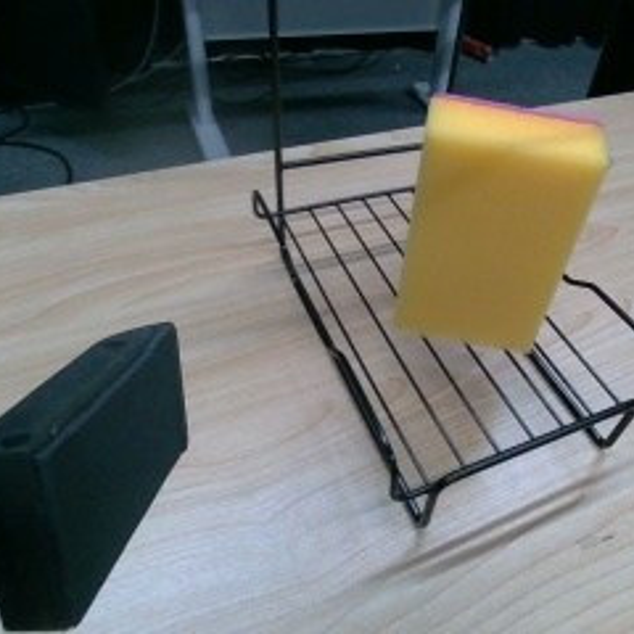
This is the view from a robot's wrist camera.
**How much jaw opening does the sponge require?
(a) 4.0 inches (b) 2.7 inches (c) 1.8 inches**
b

**What depth would a depth sensor at the camera report for the sponge?
(a) 9.0 inches (b) 5.5 inches (c) 14.9 inches**
a

